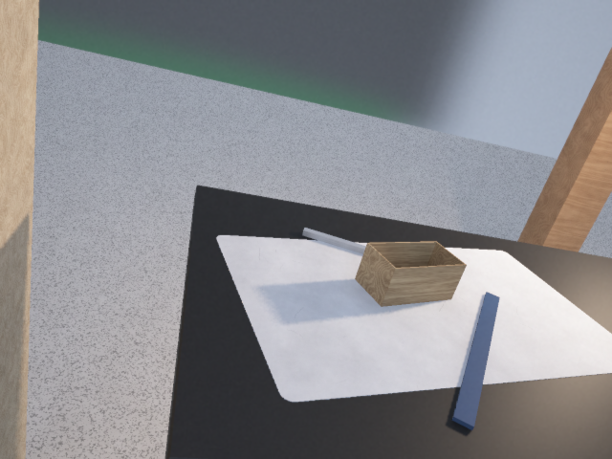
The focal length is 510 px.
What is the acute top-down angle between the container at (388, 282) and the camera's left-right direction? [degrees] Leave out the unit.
28
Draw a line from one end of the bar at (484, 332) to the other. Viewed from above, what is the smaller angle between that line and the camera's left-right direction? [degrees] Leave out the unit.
65
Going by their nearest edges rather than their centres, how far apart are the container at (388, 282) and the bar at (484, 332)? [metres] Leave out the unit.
0.039
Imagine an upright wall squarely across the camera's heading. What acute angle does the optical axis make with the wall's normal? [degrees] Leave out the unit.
24
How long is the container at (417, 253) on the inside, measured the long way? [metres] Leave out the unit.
0.114
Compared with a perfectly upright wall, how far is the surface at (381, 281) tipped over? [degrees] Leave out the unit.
0
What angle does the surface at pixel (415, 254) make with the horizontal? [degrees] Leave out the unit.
90
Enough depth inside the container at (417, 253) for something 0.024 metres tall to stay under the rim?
yes
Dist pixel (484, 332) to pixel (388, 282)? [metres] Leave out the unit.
0.130
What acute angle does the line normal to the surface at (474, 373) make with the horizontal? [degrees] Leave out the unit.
90
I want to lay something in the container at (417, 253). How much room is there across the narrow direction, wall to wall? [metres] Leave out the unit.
0.056
